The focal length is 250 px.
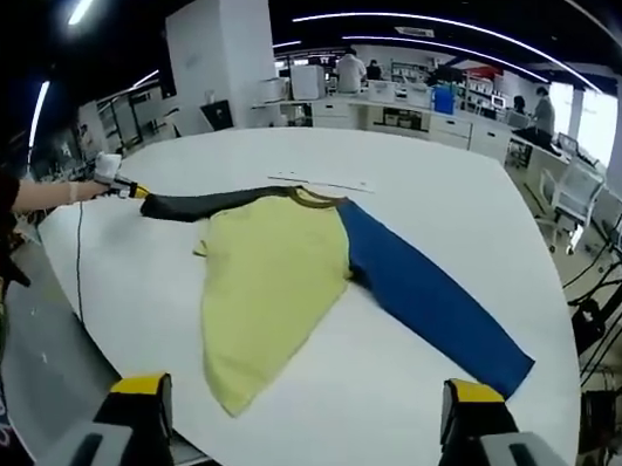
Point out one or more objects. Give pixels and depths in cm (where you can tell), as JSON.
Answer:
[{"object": "cable", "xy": [77, 264]}, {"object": "thin pale strip", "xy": [319, 180], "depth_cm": 62.5}, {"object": "white round table", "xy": [383, 434], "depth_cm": 17.3}]

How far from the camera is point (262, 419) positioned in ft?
0.639

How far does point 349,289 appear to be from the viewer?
33.2 centimetres

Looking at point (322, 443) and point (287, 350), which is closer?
point (322, 443)

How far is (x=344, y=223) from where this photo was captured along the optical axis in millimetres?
454

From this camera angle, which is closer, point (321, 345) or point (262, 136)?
point (321, 345)

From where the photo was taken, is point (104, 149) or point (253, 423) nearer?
point (253, 423)

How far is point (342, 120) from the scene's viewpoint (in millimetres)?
2294

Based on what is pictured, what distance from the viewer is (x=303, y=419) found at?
0.194m

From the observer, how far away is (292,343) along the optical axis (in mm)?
266

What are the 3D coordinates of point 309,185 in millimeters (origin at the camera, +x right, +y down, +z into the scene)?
(-2, -118, 606)

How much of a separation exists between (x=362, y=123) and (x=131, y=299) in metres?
2.824

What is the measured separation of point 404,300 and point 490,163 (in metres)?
0.852

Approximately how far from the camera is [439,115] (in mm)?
1839

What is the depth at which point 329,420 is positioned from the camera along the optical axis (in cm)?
19.2

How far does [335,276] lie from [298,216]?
0.179m

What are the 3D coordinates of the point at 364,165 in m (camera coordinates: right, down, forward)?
(0.158, -0.201, 0.700)

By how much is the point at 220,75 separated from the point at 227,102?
0.384 m
